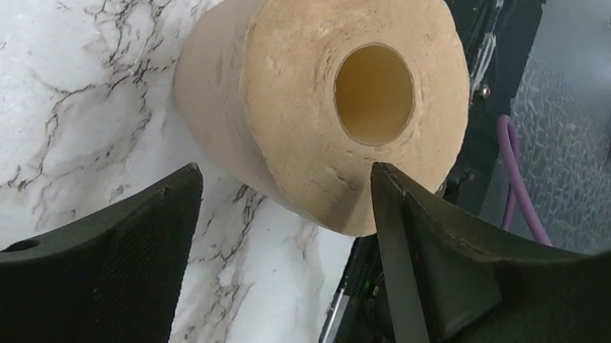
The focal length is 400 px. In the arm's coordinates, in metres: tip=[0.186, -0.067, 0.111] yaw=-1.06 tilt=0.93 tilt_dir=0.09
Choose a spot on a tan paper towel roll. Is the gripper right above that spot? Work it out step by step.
Tan paper towel roll: at (328, 71)
Where the gripper would land: (286, 172)
Offset right in the image ~ 0.012 m
Offset up in the image ~ 0.037 m
Image right, in the arm's axes = (cos(yaw), sin(yaw)) = (cos(-1.06), sin(-1.06)) = (0.489, -0.872)
Image up, in the arm's axes = (-sin(yaw), cos(yaw)) = (0.872, 0.489)
Move = offset right * image right + offset up * image up = 0.012 * (0.489, -0.872) + 0.037 * (0.872, 0.489) = (0.038, 0.008) m
New position = tip + move = (0.186, -0.067) + (0.038, 0.008) = (0.224, -0.059) m
Distance to move = sqrt(0.038**2 + 0.008**2) = 0.039 m
Lined up (within 0.02 m)? 0.039 >= 0.02, so no
